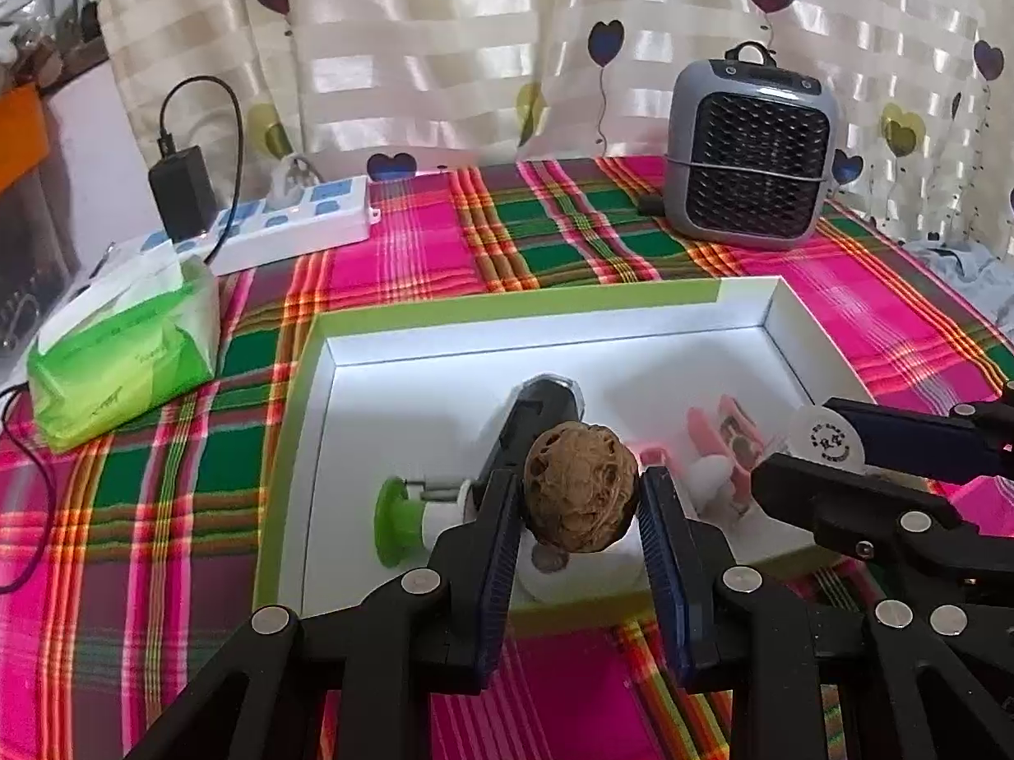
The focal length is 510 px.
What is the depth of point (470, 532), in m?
0.09
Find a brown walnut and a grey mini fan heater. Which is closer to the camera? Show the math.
Brown walnut: pixel (579, 483), depth ≈ 10.8 cm
Grey mini fan heater: pixel (752, 158), depth ≈ 30.6 cm
Depths: 10.8 < 30.6
Closer: brown walnut
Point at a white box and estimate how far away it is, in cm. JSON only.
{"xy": [809, 355], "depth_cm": 23.7}
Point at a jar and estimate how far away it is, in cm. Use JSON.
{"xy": [823, 442], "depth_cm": 12.5}
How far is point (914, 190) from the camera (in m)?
0.57
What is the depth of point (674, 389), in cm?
24.1
